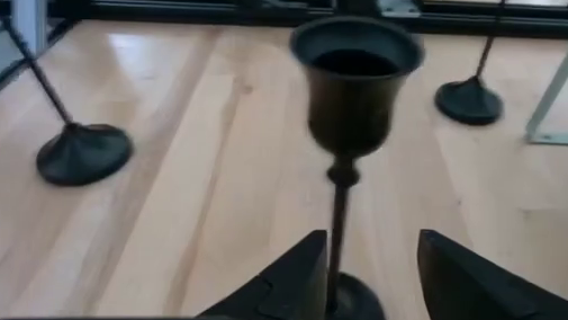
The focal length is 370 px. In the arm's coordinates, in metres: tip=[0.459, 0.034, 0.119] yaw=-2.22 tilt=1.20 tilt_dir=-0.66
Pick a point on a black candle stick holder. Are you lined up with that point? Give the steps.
Black candle stick holder: at (358, 54)
Where the gripper would land if lowered straight down: below the image
Offset right in the image ≈ -0.007 m
Offset up in the image ≈ 0.024 m
Image right, in the arm's axes = (cos(yaw), sin(yaw)) = (cos(-2.22), sin(-2.22)) = (-0.605, -0.797)
Image up, in the arm's axes = (-sin(yaw), cos(yaw)) = (0.797, -0.605)
Move = offset right · image right + offset up · image up = -0.007 · (-0.605, -0.797) + 0.024 · (0.797, -0.605) = (0.023, -0.009) m
Goal = tip + move = (0.459, 0.034) + (0.023, -0.009) = (0.482, 0.025) m
Distance to move = √(0.023² + (-0.009)²) = 0.025 m
Lined up (within 0.02 m)? 0.025 ≥ 0.02, so no
